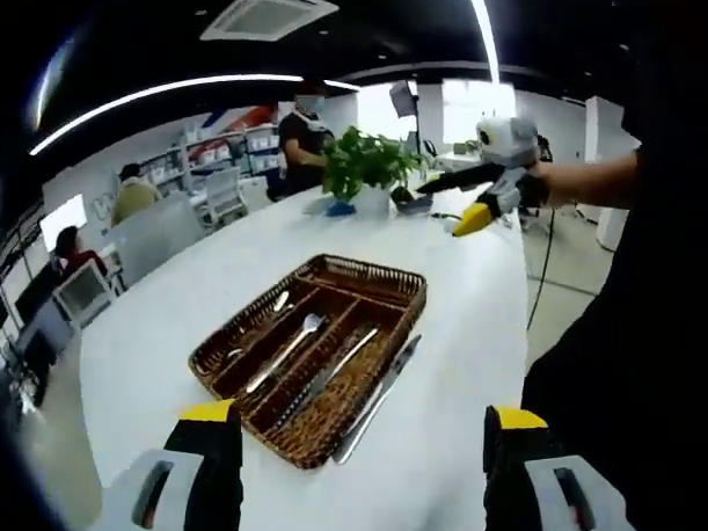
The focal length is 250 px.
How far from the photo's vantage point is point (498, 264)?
51.8cm

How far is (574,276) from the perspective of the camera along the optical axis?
152.6cm

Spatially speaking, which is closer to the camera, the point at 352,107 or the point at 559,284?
the point at 559,284

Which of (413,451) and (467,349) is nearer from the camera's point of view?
(413,451)

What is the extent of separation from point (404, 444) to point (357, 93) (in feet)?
21.244

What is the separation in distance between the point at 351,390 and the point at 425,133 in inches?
222.83

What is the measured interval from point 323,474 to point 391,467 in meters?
0.075

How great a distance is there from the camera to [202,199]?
2442 millimetres

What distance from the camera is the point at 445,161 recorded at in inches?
116.73

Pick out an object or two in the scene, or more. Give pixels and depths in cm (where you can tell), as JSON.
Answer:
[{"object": "spoon", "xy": [278, 303], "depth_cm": 44.5}, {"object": "knife", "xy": [329, 375], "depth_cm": 31.1}, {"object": "fork", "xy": [292, 344], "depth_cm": 35.7}, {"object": "potted plant", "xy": [370, 161], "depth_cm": 71.3}, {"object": "white table", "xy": [144, 347]}, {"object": "brown wicker cutlery tray", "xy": [364, 269], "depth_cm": 48.5}]

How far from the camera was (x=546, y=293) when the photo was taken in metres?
1.416

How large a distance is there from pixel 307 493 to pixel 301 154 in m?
1.508

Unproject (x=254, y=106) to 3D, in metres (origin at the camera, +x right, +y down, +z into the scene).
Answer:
(-2.411, -3.866, 4.613)

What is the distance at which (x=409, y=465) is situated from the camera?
0.193 meters

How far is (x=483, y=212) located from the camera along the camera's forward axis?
22.9cm

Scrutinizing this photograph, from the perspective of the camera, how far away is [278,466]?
0.658 ft

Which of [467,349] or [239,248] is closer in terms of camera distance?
[467,349]

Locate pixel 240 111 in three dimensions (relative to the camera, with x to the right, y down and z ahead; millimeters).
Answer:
(-2664, -3632, 4444)
